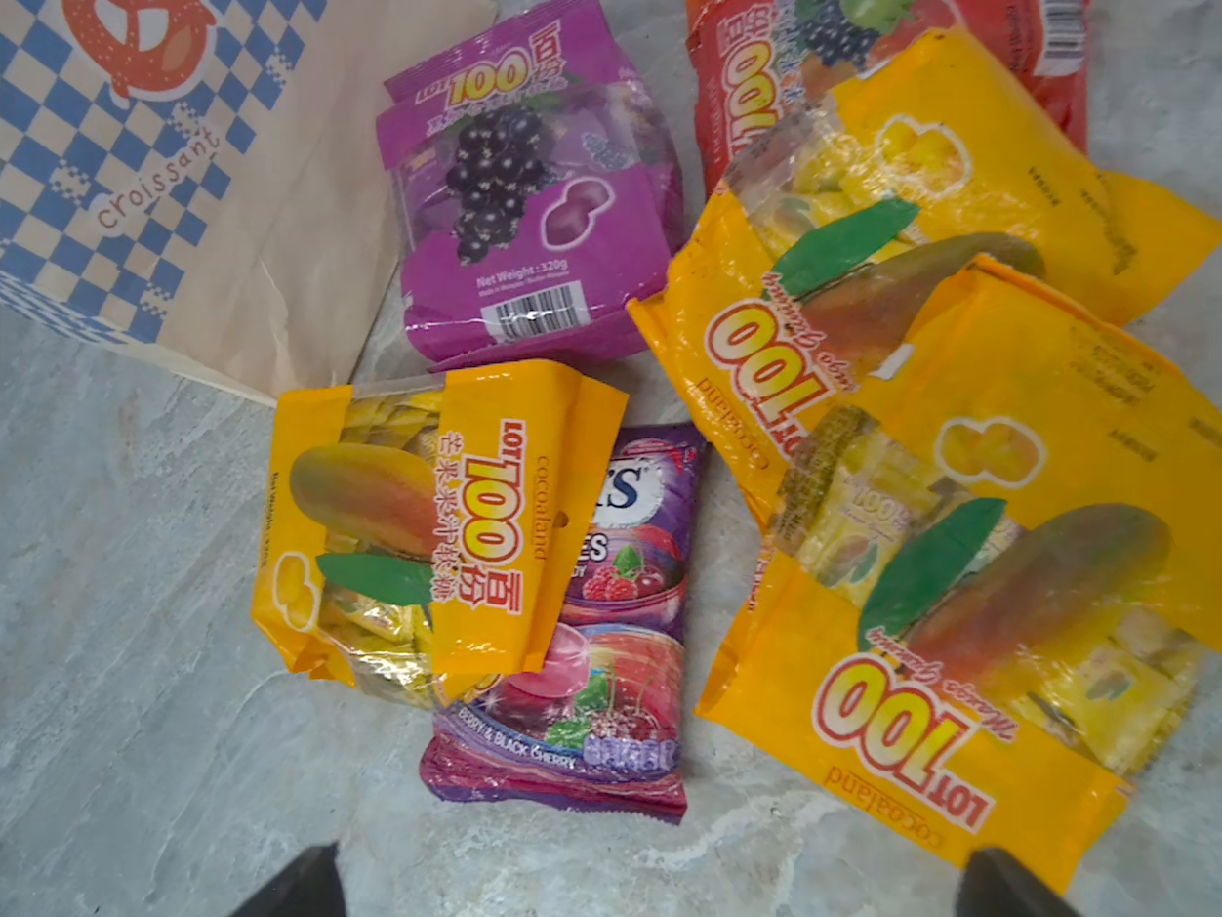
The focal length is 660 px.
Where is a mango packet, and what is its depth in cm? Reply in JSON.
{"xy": [425, 523], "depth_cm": 29.1}
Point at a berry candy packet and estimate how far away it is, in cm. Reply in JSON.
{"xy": [607, 653], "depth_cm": 28.0}
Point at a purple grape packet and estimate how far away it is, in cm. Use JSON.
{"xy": [536, 188], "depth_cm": 31.2}
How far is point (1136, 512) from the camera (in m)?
0.205
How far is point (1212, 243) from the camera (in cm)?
23.3
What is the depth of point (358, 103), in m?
0.355
